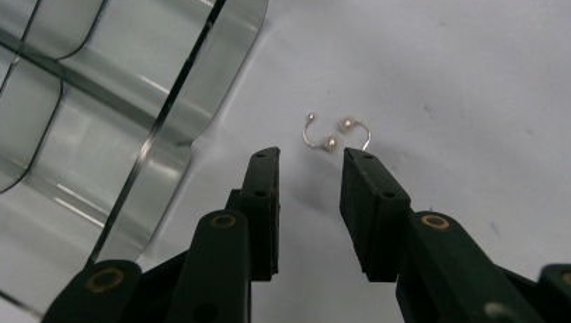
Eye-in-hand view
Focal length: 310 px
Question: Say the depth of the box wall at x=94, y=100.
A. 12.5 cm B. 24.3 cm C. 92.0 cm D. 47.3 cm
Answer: A

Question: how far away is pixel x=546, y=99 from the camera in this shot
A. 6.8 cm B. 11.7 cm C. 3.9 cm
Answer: B

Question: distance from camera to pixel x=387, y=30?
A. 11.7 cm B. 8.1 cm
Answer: A

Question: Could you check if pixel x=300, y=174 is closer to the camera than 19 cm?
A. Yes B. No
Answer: A

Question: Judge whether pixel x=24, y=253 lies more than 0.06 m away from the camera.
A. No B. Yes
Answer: B

